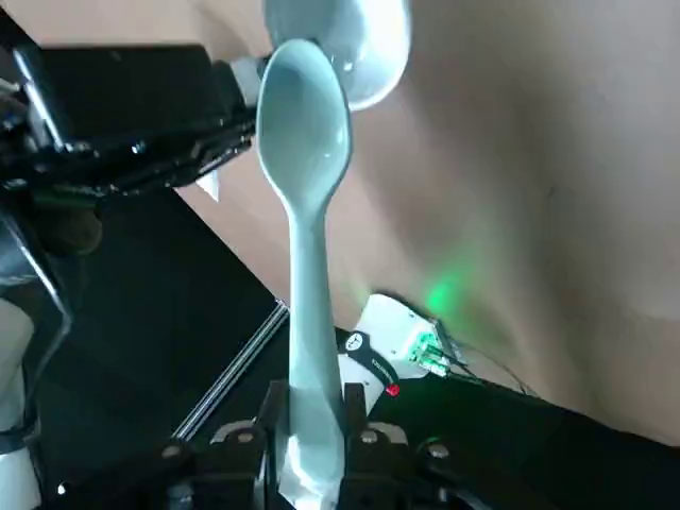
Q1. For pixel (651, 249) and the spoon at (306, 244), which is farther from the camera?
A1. pixel (651, 249)

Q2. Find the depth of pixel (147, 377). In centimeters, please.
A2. 127.5

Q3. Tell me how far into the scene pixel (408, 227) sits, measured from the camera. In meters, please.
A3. 0.597

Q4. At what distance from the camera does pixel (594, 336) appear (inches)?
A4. 21.0

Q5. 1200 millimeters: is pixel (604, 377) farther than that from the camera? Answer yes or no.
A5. No

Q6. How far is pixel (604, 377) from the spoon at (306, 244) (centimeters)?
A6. 61.7

